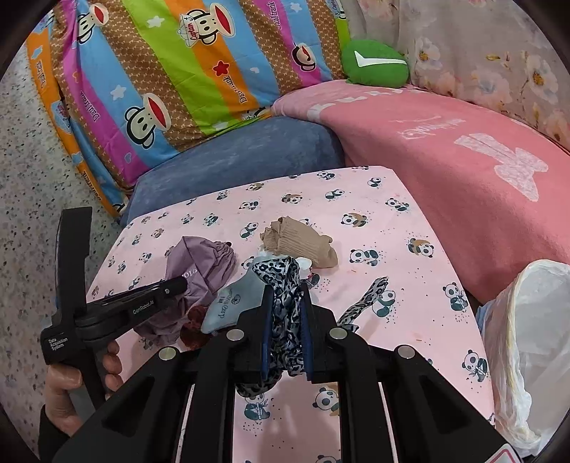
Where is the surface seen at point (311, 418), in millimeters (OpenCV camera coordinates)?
(21, 153, 142)

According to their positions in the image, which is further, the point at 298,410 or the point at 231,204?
the point at 231,204

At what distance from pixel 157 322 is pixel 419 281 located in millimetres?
294

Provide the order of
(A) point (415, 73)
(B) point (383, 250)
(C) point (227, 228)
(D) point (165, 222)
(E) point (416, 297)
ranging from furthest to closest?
(A) point (415, 73) > (D) point (165, 222) > (C) point (227, 228) > (B) point (383, 250) > (E) point (416, 297)

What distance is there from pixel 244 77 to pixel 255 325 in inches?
37.73

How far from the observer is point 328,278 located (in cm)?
24.3

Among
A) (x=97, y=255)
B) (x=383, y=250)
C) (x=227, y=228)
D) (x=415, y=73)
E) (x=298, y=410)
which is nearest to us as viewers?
(x=298, y=410)

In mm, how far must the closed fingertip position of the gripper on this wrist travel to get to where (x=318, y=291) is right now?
112

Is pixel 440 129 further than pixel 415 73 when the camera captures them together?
No

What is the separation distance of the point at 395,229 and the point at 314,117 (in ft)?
1.82

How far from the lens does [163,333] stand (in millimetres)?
214

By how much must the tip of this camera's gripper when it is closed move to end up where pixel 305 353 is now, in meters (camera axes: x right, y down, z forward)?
(0.006, 0.005, -0.056)

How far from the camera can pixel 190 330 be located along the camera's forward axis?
0.618 feet

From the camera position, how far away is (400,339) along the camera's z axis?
0.17m

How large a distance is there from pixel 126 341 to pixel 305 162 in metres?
0.64

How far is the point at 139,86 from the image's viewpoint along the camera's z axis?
538mm

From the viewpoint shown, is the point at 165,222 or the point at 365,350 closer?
the point at 365,350

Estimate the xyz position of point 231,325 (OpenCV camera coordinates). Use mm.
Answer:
(-47, 73, 175)

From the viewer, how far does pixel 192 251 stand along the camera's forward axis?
23.6 cm

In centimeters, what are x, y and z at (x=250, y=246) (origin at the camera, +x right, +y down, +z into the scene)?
(-4.9, 0.9, 30.7)

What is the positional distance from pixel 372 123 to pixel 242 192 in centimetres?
35.2

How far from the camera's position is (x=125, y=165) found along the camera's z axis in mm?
688

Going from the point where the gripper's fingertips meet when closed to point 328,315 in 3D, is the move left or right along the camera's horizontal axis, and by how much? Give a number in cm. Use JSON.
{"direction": "right", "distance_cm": 1.8}

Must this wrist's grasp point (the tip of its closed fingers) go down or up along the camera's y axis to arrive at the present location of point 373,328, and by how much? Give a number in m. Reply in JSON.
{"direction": "down", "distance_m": 0.049}

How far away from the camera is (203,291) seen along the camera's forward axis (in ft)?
0.72

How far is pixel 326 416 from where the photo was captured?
141mm

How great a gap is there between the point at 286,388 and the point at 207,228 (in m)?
0.28
